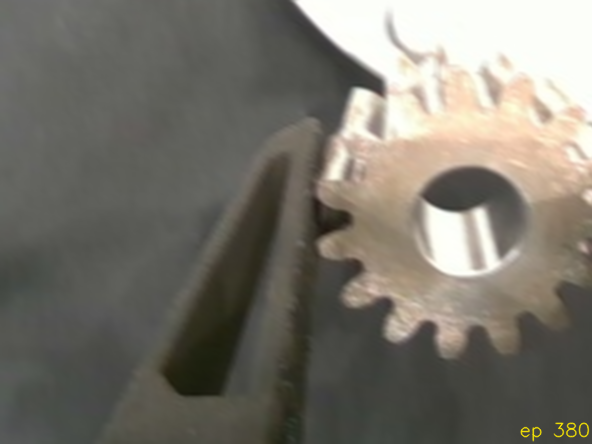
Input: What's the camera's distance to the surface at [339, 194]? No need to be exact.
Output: 11 cm.
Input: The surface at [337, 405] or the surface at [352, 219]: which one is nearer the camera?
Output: The surface at [352, 219].
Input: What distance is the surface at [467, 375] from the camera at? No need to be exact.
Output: 19 cm.
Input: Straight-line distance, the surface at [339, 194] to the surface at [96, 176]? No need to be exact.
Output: 10 cm.
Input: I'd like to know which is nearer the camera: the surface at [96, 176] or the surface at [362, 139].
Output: The surface at [362, 139].
